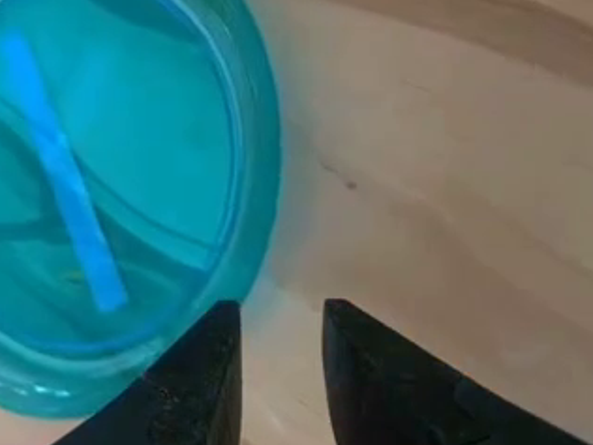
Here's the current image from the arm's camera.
Is the camera more than 0.086 m away from the spot at (291, 168)?
1) Yes
2) No
Answer: 1)
Work out how far the spot at (291, 168) is from the spot at (565, 59).
1) 0.119 m
2) 0.070 m
Answer: 2)
I need to know if the spot at (47, 389) is closer than 0.3 m to the camera.
1) Yes
2) No
Answer: 1)
Which has the lower depth value, the spot at (565, 59) or the spot at (62, 265)?
1) the spot at (62, 265)
2) the spot at (565, 59)
Answer: 2)
